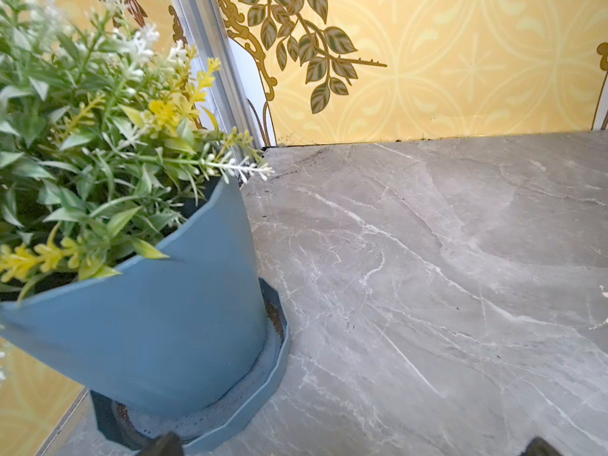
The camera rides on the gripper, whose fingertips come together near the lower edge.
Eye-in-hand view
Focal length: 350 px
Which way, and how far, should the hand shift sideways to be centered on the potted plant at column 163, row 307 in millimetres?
80 millimeters left, roughly.
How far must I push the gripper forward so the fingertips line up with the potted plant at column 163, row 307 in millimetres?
Something like 68 millimeters.
